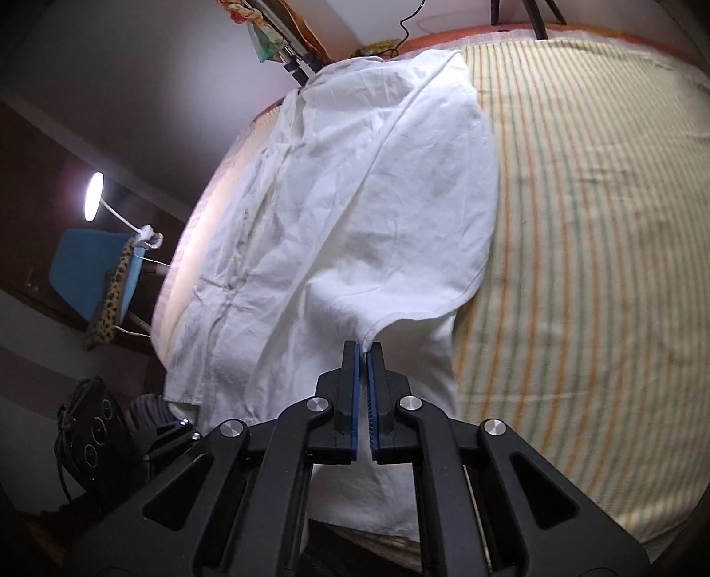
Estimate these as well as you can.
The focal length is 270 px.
Along the camera's viewing axis, the shirt near (355, 199) is 19.1 cm out.
In the comparison between the surface at (304, 435) and the yellow striped cover near (577, 221), the closer to the camera is the surface at (304, 435).
The distance from the camera to the surface at (368, 129) is 24.4 cm.
Given the surface at (319, 248) and the surface at (437, 389), the farther one from the lens is the surface at (319, 248).
